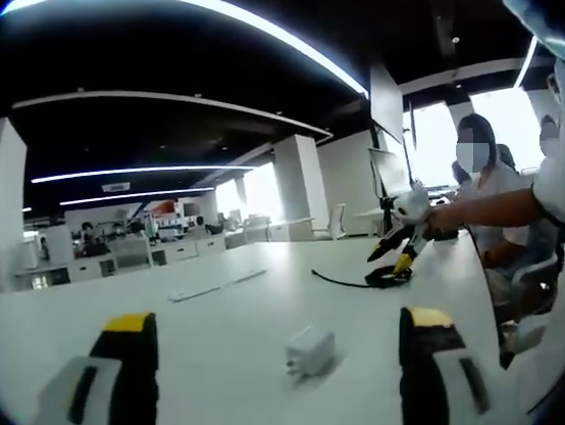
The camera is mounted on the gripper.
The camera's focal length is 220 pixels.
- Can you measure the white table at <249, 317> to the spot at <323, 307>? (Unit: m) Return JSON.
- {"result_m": 0.128}
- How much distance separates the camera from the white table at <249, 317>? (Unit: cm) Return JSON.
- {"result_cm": 33.8}
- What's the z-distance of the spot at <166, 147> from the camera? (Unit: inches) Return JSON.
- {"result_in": 161.4}
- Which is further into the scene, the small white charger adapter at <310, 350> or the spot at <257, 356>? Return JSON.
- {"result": "spot at <257, 356>"}
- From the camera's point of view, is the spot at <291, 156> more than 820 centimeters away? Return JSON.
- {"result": false}
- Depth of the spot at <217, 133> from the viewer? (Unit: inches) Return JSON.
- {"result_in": 164.0}
